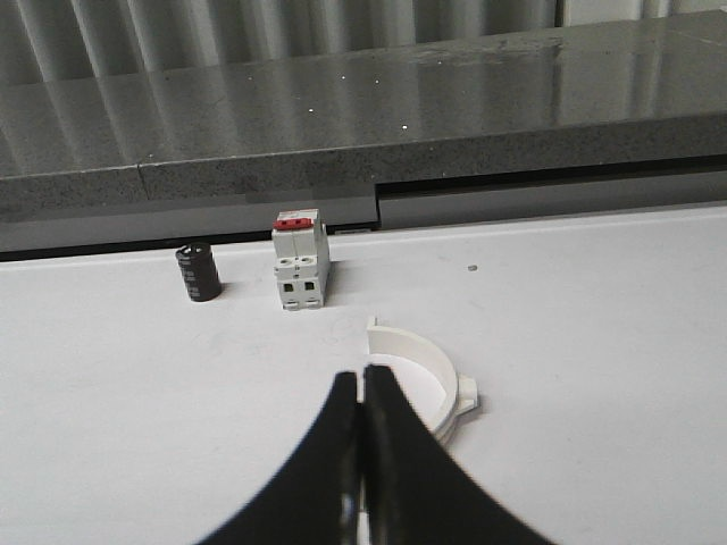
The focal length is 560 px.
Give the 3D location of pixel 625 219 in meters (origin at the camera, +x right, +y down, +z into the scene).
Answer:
(0.255, -0.038, 0.542)

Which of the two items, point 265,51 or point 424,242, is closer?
point 424,242

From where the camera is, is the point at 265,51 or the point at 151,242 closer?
the point at 151,242

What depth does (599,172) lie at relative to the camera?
549mm

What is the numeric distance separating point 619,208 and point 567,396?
0.28m

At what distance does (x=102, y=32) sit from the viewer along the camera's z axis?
43.22 inches

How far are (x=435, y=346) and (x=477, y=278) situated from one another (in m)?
0.12

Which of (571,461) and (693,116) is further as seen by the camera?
(693,116)

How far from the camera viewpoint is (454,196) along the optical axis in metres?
0.56

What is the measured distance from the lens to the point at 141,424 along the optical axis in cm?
37.1

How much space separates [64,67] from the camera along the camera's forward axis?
1137mm

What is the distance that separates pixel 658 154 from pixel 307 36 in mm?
777

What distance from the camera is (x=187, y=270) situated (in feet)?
1.59

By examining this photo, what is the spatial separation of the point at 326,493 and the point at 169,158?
21.29 inches

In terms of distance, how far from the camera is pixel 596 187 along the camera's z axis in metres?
0.55

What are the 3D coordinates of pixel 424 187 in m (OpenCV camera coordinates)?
(0.066, -0.073, 0.572)

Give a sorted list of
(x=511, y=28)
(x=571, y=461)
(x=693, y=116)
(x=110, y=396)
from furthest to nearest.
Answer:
1. (x=511, y=28)
2. (x=693, y=116)
3. (x=110, y=396)
4. (x=571, y=461)

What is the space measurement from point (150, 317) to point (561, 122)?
0.41 meters

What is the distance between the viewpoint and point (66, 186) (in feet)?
1.86

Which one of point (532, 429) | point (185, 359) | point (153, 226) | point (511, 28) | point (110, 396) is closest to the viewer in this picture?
point (532, 429)

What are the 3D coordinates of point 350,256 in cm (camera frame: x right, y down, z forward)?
(-0.9, -0.3, 54.2)

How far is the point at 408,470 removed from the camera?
3.00 inches
